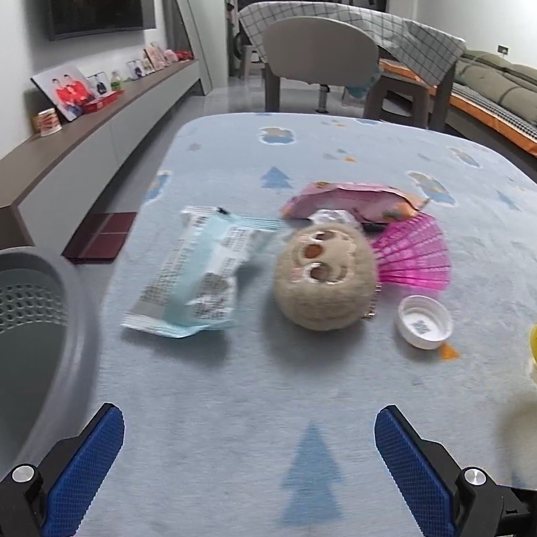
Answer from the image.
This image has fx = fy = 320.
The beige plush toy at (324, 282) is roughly 0.061 metres across.
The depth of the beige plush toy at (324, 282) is 0.178 metres.
